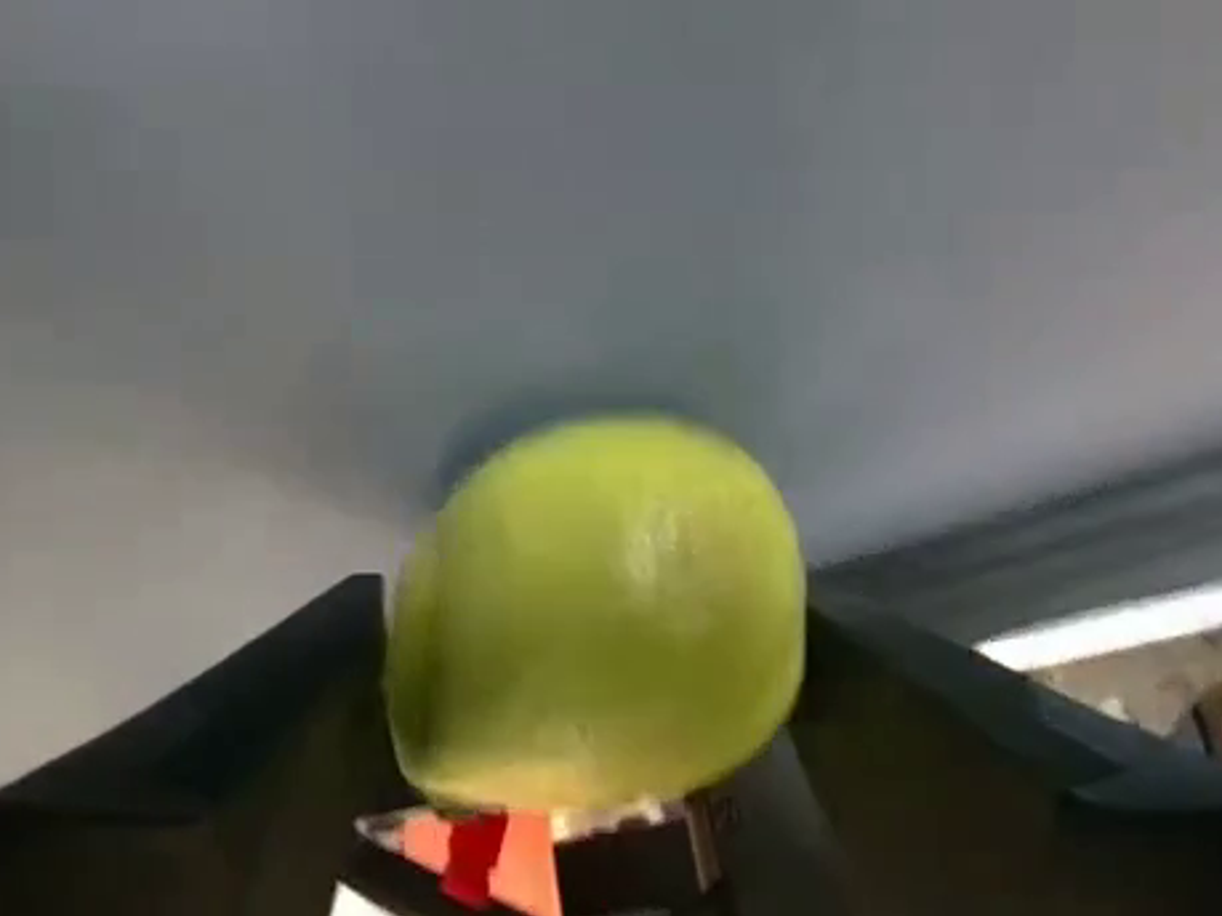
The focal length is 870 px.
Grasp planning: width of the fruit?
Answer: 1.7 inches.
